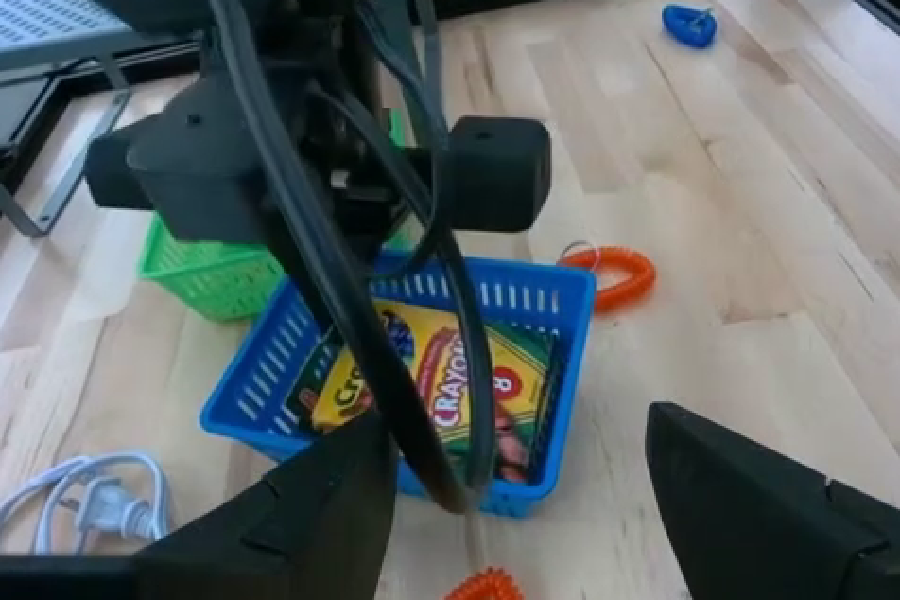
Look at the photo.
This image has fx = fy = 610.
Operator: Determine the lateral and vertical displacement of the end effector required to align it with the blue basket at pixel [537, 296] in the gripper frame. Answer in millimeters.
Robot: Right by 22 mm, down by 35 mm.
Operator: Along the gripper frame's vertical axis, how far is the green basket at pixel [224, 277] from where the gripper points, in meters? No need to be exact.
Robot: Down by 0.04 m.
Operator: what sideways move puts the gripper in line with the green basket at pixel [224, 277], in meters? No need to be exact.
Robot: Left by 0.15 m.
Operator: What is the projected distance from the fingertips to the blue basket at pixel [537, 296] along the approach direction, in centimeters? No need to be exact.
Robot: 18 cm.
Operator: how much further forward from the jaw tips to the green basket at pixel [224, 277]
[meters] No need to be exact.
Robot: 0.23 m.
